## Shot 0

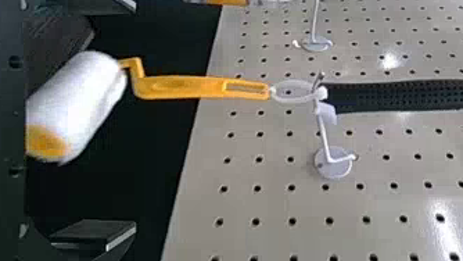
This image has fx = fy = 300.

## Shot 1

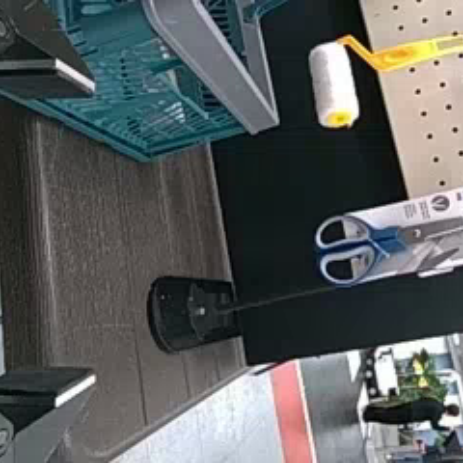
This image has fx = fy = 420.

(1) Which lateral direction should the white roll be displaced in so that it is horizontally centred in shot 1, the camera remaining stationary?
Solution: Left
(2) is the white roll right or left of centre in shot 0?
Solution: Left
